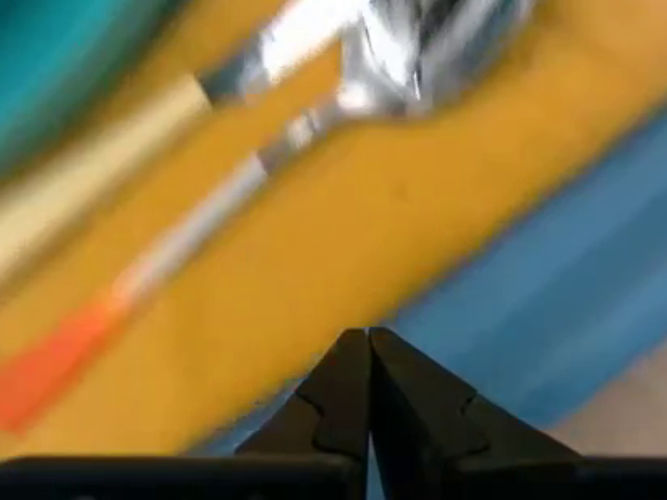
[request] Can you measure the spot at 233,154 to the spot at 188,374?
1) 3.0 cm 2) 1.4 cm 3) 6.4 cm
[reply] 3
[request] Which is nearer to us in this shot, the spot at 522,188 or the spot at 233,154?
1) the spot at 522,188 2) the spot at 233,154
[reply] 1
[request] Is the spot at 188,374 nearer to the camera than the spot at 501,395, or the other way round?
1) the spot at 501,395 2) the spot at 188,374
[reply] 1
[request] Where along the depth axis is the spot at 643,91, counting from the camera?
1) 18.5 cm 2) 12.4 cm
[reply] 2
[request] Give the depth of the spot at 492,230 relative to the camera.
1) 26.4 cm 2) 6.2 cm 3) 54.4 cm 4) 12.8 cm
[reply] 4
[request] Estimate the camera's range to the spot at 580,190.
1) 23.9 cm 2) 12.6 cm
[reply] 2
